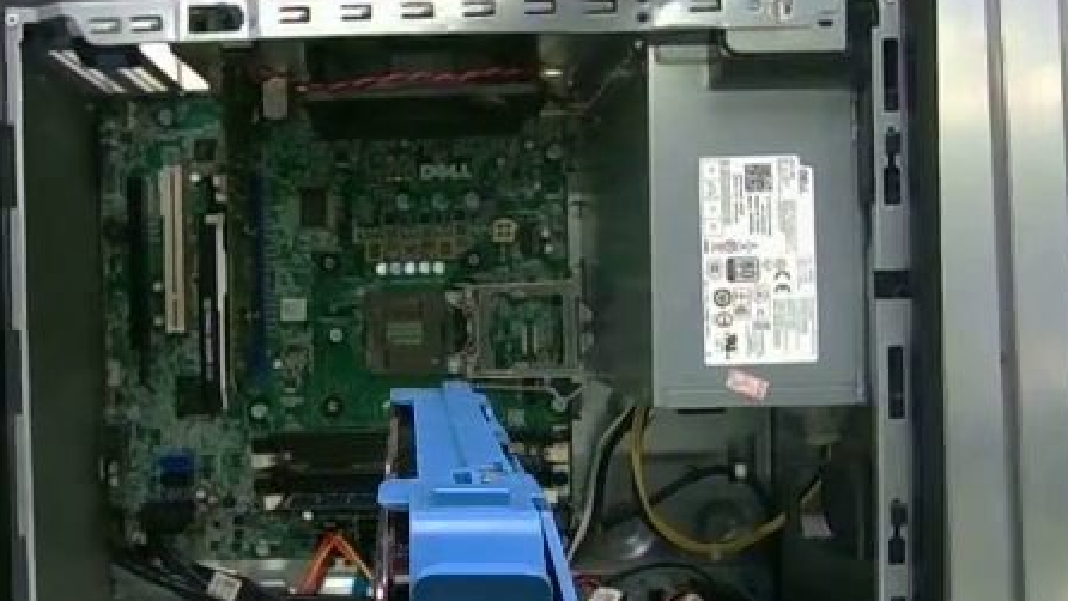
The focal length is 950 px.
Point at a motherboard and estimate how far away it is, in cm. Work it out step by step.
Position in the image: (305, 266)
Opposite edges: (109, 324), (581, 319)
Size in the image = sqrt((581 - 109)**2 + (324 - 319)**2) = 472 px
Physical size ~ 24.3 cm
Distance from the camera = focal length * physical size / size in the image = 950 * 24.3 / 472 = 48.9 cm
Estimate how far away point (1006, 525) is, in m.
0.515
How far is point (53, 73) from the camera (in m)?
0.402
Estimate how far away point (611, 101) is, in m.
0.417
